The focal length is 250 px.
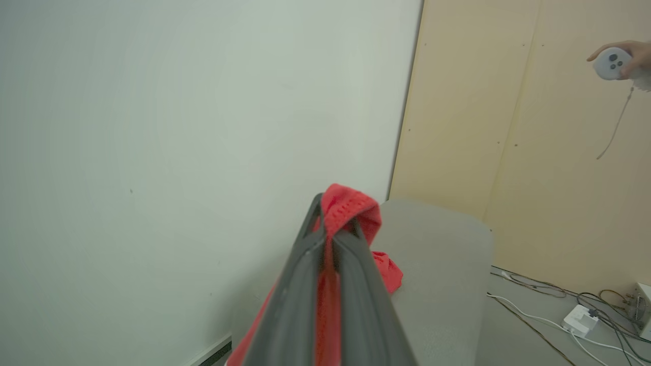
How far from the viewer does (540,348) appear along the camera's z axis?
0.961 metres

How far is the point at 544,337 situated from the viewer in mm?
1015

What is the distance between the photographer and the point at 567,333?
103.6 centimetres

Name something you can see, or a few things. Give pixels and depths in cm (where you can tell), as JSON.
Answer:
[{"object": "power adaptor", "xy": [580, 317], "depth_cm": 110.1}, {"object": "white controller", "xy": [616, 62]}]

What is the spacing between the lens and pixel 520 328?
1.060m

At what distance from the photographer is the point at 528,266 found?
1252mm
